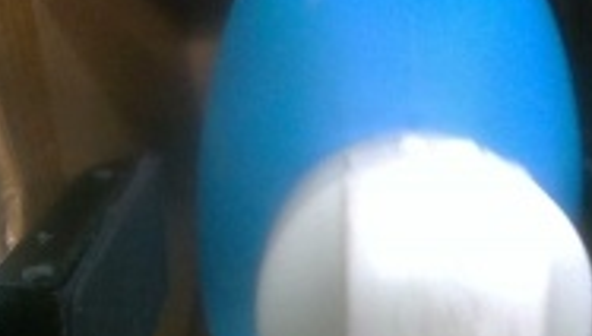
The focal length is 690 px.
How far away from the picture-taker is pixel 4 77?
0.325 feet

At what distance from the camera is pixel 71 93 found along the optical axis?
0.362 ft

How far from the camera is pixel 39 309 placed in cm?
6.5

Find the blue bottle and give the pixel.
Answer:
(387,122)

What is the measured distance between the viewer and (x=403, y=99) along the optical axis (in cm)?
6.7

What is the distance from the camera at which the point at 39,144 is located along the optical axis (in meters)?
0.093

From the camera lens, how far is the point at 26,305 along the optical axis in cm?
6.5

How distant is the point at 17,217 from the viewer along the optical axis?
8.3cm

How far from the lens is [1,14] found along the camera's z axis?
3.99 inches
